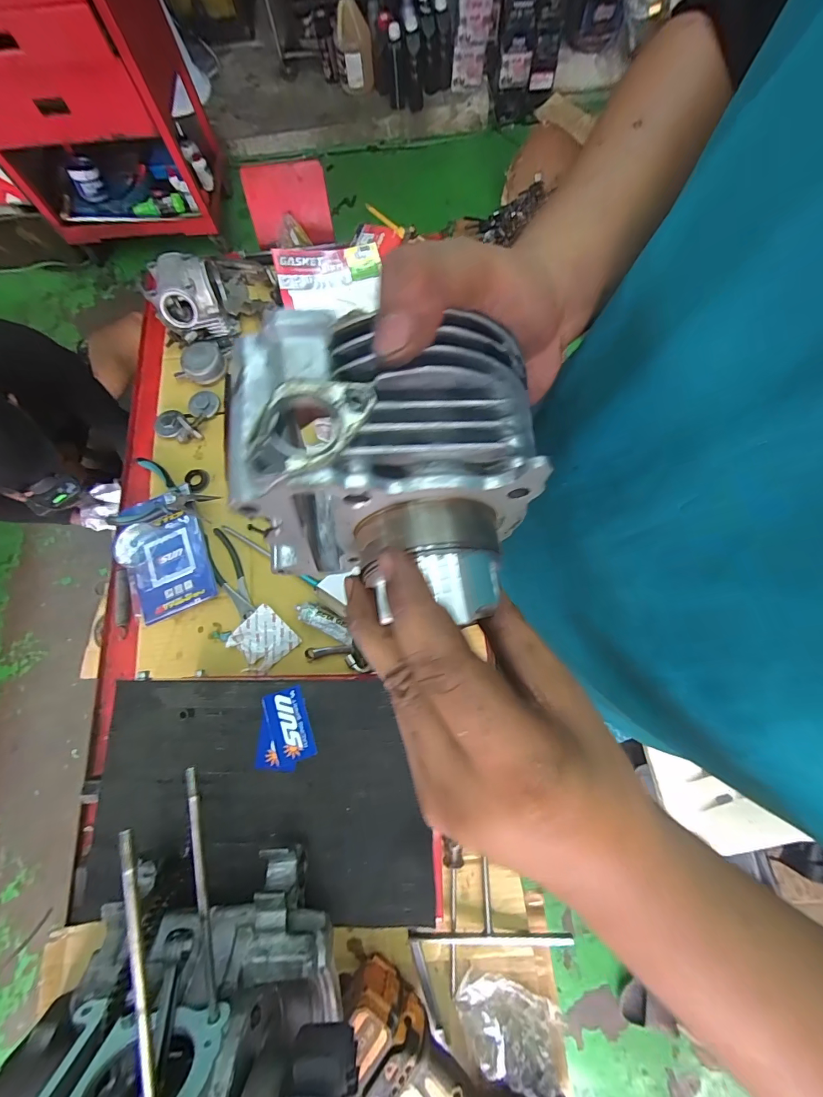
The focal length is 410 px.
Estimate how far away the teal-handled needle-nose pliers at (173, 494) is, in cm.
66.7
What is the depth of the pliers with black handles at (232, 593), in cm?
64.4
